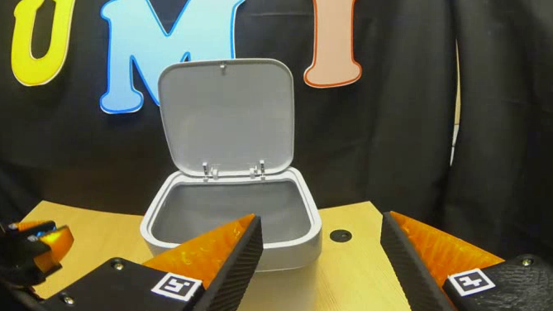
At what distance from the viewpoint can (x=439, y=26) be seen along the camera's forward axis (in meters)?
0.508

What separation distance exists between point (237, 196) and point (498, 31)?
684 millimetres

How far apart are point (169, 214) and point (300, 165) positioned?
1.352ft

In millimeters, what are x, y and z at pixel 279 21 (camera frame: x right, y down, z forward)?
(-1, -326, 508)

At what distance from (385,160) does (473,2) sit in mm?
558

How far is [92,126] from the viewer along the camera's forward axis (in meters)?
0.547

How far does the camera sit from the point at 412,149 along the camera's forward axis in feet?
2.201

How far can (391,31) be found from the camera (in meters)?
0.563

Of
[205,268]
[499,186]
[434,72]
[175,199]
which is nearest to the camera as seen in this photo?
[205,268]

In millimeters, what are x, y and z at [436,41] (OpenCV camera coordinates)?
(410, -320, 530)

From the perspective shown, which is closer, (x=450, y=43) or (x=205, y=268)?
(x=205, y=268)

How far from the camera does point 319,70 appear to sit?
573 millimetres

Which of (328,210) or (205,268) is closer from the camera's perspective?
(205,268)

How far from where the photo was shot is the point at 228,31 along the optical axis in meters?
0.495

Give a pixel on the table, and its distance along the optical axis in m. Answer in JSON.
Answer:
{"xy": [357, 305], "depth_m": 0.420}

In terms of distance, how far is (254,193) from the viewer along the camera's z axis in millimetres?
436

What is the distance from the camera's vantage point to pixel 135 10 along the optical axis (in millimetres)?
445

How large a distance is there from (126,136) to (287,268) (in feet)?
1.669
